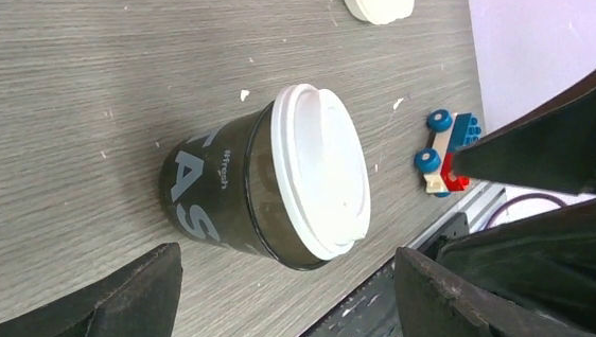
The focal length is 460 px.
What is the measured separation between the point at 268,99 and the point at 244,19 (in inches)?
2.32

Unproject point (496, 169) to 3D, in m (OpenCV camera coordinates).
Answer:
(0.101, 0.000, 0.233)

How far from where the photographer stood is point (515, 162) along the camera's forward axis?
228 mm

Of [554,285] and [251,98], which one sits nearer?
[554,285]

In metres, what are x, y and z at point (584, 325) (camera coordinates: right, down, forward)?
(0.108, 0.059, 0.169)

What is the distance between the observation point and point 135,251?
0.256 m

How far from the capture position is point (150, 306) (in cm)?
11.4

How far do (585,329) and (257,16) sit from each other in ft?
0.938

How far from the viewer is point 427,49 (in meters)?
0.585

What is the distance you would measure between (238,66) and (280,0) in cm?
7.9

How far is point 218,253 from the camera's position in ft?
0.992

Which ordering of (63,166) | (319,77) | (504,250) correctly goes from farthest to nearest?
(319,77), (63,166), (504,250)

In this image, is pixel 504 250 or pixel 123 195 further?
pixel 123 195

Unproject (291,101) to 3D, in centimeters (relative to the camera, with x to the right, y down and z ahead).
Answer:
(-0.3, -3.0, 21.1)

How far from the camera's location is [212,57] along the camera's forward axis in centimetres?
31.2

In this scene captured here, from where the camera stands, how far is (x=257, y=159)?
20.4cm

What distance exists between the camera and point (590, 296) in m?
0.166

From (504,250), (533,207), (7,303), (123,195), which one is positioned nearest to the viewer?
(504,250)

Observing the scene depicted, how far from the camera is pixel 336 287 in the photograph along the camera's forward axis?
400 millimetres

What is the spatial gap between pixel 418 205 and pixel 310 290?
0.215 meters

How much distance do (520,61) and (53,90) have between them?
26.55 inches

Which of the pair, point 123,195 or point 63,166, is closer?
point 63,166

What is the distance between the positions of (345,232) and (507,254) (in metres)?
0.073
